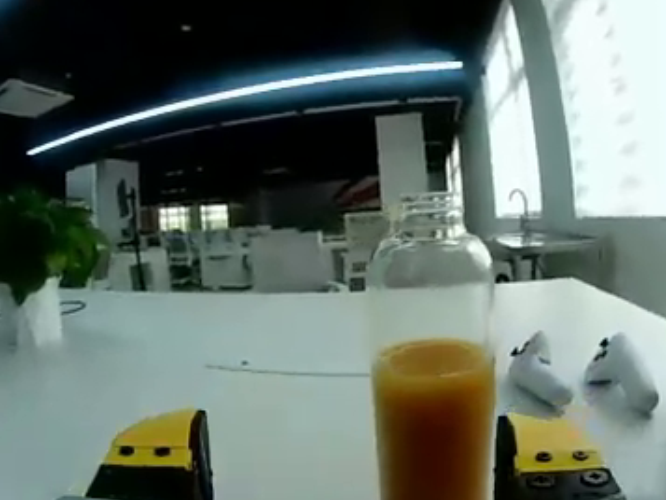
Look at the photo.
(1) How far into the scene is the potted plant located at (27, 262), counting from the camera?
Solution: About 21.4 in.
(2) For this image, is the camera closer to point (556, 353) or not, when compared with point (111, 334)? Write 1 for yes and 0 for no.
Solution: 1
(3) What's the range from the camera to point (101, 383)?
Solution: About 18.2 in.
